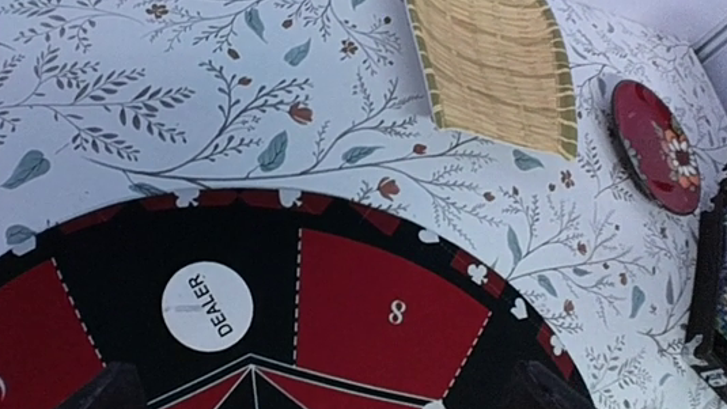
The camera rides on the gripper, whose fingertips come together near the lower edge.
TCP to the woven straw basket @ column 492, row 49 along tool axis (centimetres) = 32.3
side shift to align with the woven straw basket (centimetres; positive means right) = 14.6
